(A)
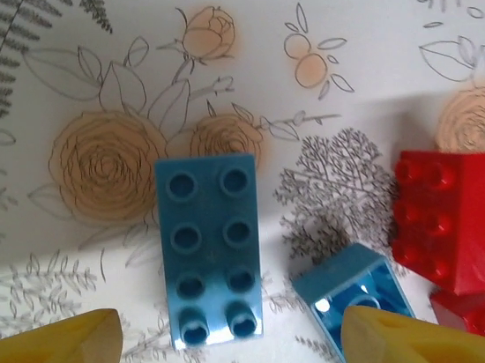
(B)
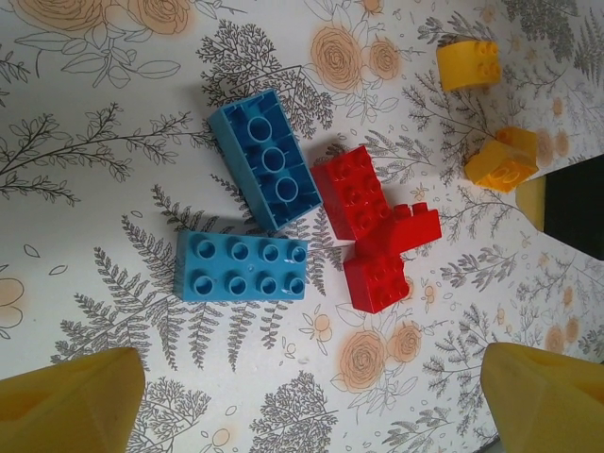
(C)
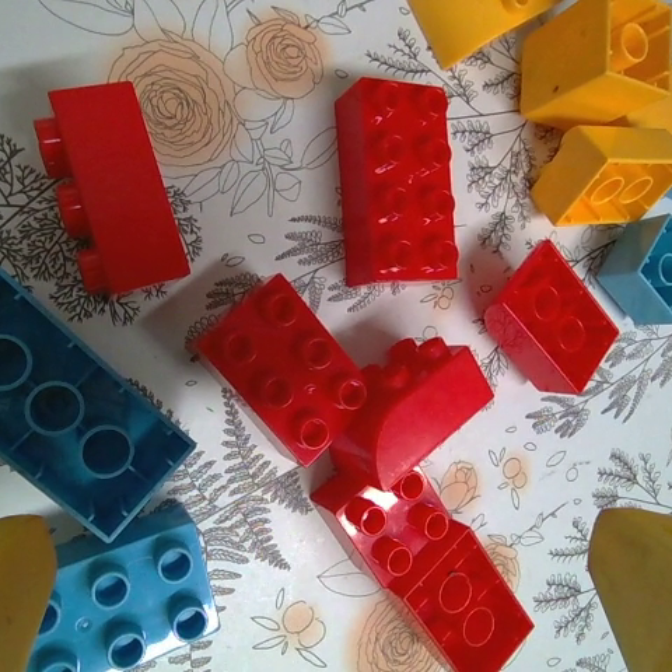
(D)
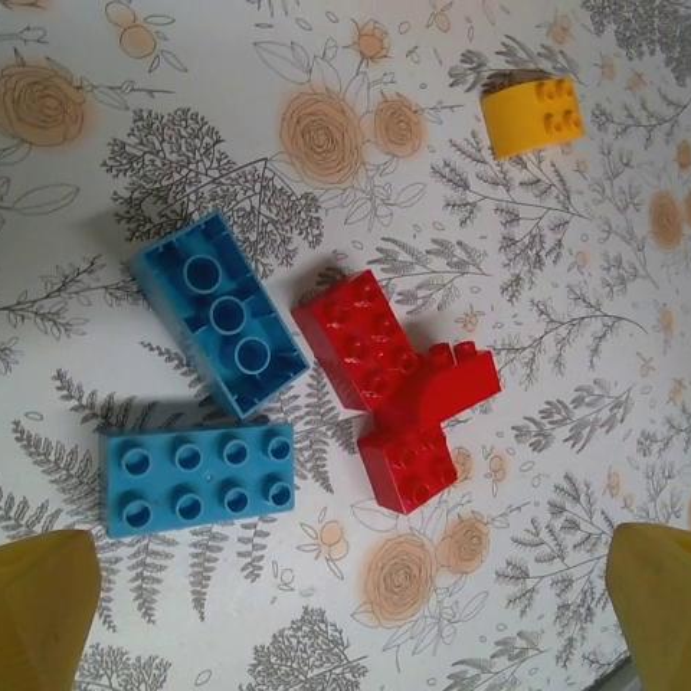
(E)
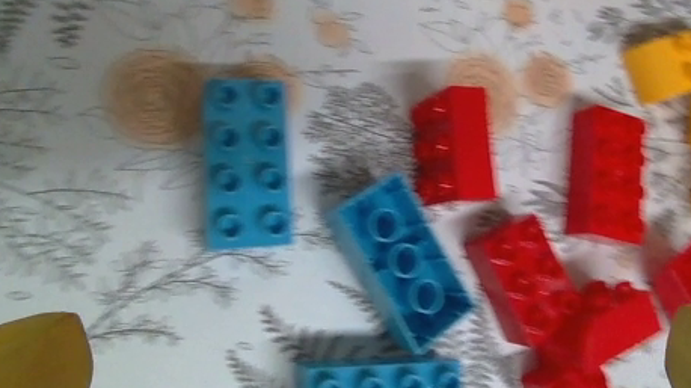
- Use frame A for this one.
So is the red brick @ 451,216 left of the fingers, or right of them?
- With the gripper as reference, the red brick @ 451,216 sits to the right.
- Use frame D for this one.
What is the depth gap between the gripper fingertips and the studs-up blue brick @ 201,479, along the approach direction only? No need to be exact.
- The fingertips would draw level with the studs-up blue brick @ 201,479 after a forward move of 8 cm.
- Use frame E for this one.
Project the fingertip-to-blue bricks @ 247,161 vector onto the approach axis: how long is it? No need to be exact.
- Looking down the gripper's axis, the fingertips are behind the blue bricks @ 247,161 by 12 cm.
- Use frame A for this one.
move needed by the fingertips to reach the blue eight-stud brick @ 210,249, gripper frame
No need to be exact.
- The three-part move needed to put the fingertips on the blue eight-stud brick @ 210,249 is 1 cm left, 1 cm up and 2 cm forward.
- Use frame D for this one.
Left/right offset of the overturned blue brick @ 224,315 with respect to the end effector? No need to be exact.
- The lateral move that lines the hand up with the overturned blue brick @ 224,315 is 4 cm left.
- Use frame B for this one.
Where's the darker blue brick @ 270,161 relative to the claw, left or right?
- The side of the gripper that the darker blue brick @ 270,161 is on is the left.
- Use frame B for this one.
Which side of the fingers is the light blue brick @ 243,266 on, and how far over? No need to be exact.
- The left/right gap between the gripper fingers and the light blue brick @ 243,266 measures 3 cm left.
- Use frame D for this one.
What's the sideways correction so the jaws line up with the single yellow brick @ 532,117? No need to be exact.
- Taken left-right from the claw, the single yellow brick @ 532,117 is located 9 cm right.
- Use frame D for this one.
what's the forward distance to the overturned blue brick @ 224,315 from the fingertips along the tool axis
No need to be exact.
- Projected onto the approach axis, the distance from the fingertips to the overturned blue brick @ 224,315 comes to 11 cm.
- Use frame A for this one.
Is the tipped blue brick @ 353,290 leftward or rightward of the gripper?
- The lateral correction needed for the tipped blue brick @ 353,290 is to the right.
